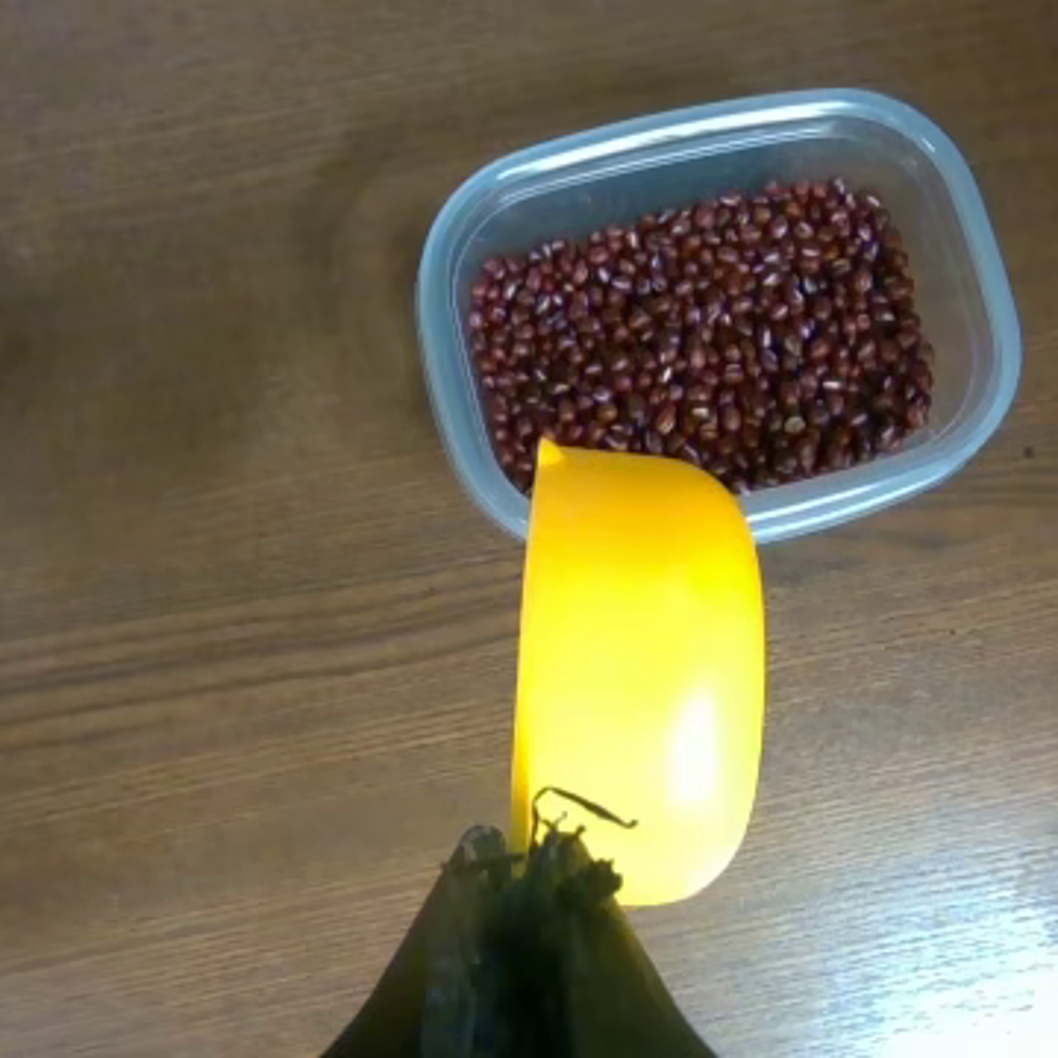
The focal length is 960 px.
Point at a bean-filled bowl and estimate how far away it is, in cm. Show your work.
Location: (712, 292)
Edge pixels: (431, 384), (1004, 270)
Size in pixels = sqrt((1004 - 431)**2 + (384 - 270)**2) = 584 px
Physical size ~ 16.2 cm
Depth = focal length * physical size / size in pixels = 960 * 16.2 / 584 = 26.6 cm
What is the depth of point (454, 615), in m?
0.322
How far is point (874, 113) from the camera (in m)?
0.268
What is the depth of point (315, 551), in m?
0.323
